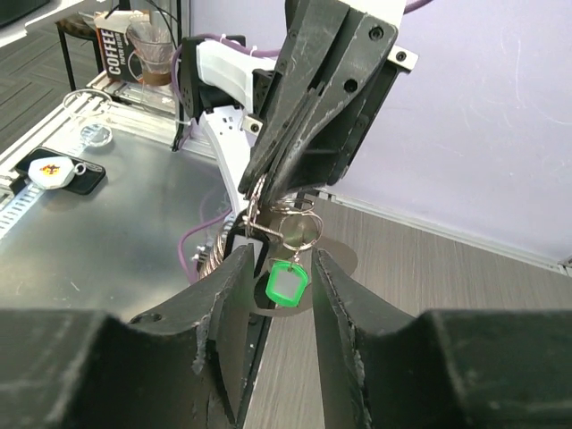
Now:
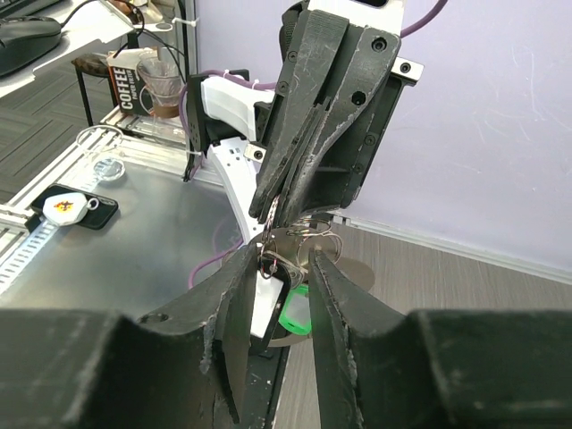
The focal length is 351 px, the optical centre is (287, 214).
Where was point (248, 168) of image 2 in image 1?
[241, 138]
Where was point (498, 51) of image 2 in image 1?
[487, 36]
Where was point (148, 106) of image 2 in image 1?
[137, 73]
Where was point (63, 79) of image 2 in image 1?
[41, 40]
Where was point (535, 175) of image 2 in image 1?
[514, 161]
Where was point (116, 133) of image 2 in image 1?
[103, 99]
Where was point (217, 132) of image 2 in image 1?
[211, 99]
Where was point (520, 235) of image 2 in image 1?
[495, 218]
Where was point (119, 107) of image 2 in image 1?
[106, 72]
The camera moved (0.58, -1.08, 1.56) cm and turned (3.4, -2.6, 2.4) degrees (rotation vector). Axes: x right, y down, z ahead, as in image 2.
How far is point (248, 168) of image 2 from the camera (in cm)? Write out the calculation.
In image 1: (241, 138)
Lens distortion: small
Without the rotation = (241, 138) rotated by (-3.4, 2.6, -2.4) degrees = (255, 161)
Disparity in x = 255 - 248 = 7 px, too small to triangulate
Depth by eye ~ 53.7 cm
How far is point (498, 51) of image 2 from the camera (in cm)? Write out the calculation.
In image 1: (487, 36)
Lens distortion: small
Without the rotation = (487, 36) rotated by (-3.4, 2.6, -2.4) degrees = (495, 49)
Disparity in x = 495 - 498 = -3 px, too small to triangulate
Depth by eye ~ 54.5 cm
